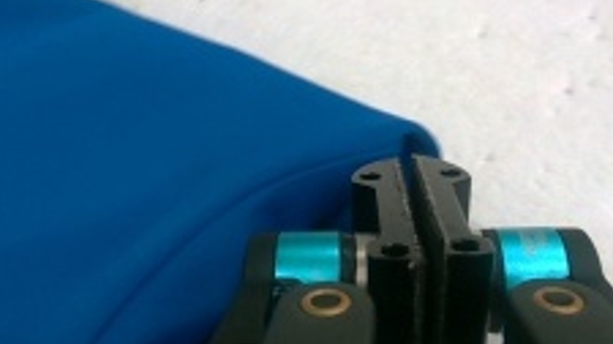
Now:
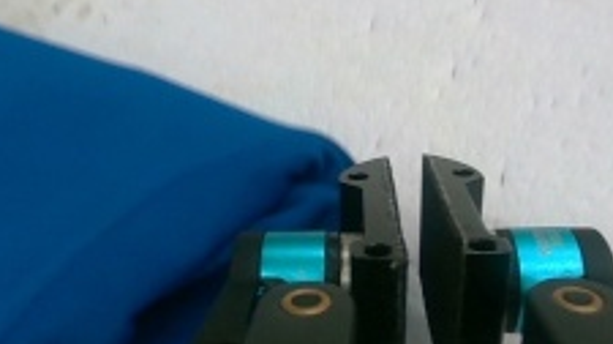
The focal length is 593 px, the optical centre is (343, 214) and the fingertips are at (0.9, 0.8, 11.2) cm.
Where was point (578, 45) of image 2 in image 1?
out of view
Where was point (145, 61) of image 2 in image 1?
[243, 44]
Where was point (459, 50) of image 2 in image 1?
[575, 69]
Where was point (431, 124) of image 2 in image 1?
[547, 143]
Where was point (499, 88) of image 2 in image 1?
out of view
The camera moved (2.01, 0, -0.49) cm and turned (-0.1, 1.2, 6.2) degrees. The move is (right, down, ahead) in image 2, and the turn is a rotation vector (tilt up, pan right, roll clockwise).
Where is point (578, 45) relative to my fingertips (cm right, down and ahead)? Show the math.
Match in image 1: out of view, so can't triangulate
Estimated depth ≈ 14.4 cm
Right of the camera = (x - centre x) × depth / focal length = (578 - 343) × 14.4 / 593 = 5.7 cm
Down from the camera = (y - centre y) × depth / focal length = (45 - 214) × 14.4 / 593 = -4.1 cm
Offset = (right, down, depth) - fingertips = (5.7, -4.1, 14.4) - (0.9, 0.8, 11.2) = (4.8, -4.9, 3.2) cm
Between the fingers? no
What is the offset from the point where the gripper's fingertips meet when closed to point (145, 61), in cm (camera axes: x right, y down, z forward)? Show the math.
Match in image 1: (243, 44)
Lens distortion: small
Without the rotation = (243, 44) rotated by (0.1, -1.2, -6.2) degrees = (212, 55)
Parallax in x = 212 - 145 = 67 px
Pixels from centre = 212 - 343 = -131 px
Depth = (focal length × move right - pixels from centre × move ahead) / parallax = (593 × 2.01 - (-131) × (-0.49)) / 67 = (1191.93 - 64.19) / 67 = 1127.74 / 67 = 16.8 cm
Right of the camera = (x - centre x) × depth / focal length = (145 - 343) × 16.8 / 593 = -5.6 cm
Down from the camera = (y - centre y) × depth / focal length = (61 - 214) × 16.8 / 593 = -4.3 cm
Offset = (right, down, depth) - fingertips = (-5.6, -4.3, 16.8) - (0.9, 0.8, 11.2) = (-6.5, -5.1, 5.6) cm
Between the fingers? no
